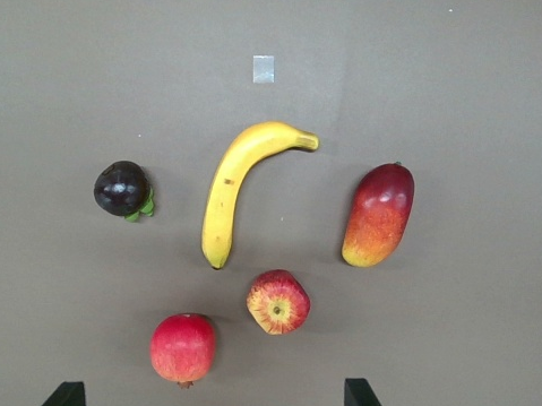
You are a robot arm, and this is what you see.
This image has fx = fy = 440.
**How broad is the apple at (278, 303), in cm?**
6.1 centimeters

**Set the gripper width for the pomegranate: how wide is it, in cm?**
7.2 centimeters

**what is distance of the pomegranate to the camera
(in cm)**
48.7 centimeters

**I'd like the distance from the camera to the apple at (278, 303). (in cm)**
47.9 centimeters

